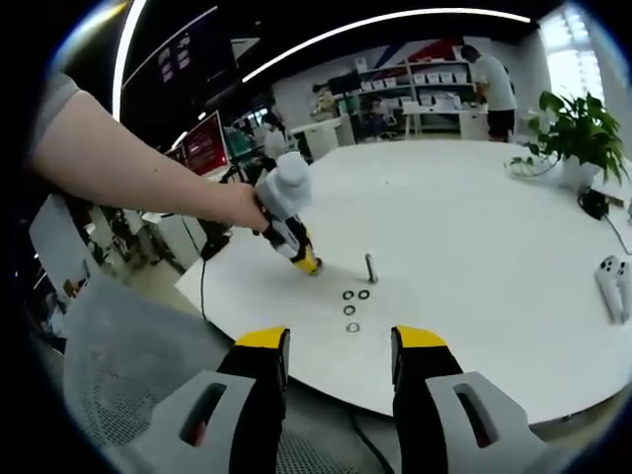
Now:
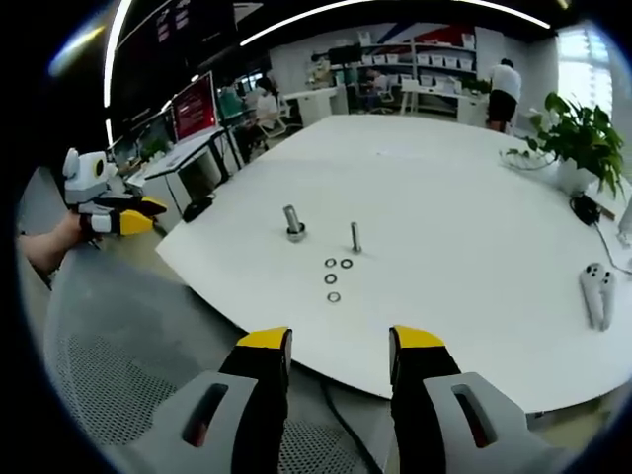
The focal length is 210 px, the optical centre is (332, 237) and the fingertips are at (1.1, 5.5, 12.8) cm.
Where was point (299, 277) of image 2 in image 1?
[319, 311]
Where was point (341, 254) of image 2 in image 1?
[358, 286]
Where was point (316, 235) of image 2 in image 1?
[333, 268]
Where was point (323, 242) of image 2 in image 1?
[340, 275]
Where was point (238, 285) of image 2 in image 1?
[259, 320]
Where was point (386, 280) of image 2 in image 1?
[404, 307]
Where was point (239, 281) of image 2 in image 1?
[260, 316]
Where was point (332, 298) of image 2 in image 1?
[352, 329]
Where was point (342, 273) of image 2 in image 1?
[360, 304]
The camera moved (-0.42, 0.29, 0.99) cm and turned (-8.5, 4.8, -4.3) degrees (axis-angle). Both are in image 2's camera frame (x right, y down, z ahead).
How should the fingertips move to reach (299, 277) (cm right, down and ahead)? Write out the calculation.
Match in image 1: (319, 311)
Lens distortion: small
Without the rotation = (319, 311) rotated by (8.5, -4.8, 4.3) degrees = (298, 276)
Parallax in x = 298 − 299 = -1 px, too small to triangulate
Estimated depth ≈ 31.8 cm
Right of the camera ≈ -5.0 cm
Down from the camera ≈ 6.3 cm
From the fingertips = (right, down, depth) − fingertips = (-5.0, 6.3, 31.8) − (1.1, 5.5, 12.8) = (-6.1, 0.8, 19.0) cm
Between the fingers? no
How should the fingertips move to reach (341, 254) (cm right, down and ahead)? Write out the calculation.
Match in image 1: (358, 286)
Lens distortion: small
Without the rotation = (358, 286) rotated by (8.5, -4.8, 4.3) degrees = (337, 255)
Parallax in x = 337 − 341 = -4 px, too small to triangulate
Estimated depth ≈ 34.0 cm
Right of the camera = (x − centre x) × depth ÷ focal length = (341 − 332) × 34.0 ÷ 210 = 1.5 cm
Down from the camera = (y − centre y) × depth ÷ focal length = (254 − 237) × 34.0 ÷ 210 = 2.8 cm
From the fingertips = (right, down, depth) − fingertips = (1.5, 2.8, 34.0) − (1.1, 5.5, 12.8) = (0.4, -2.7, 21.2) cm
Between the fingers? no
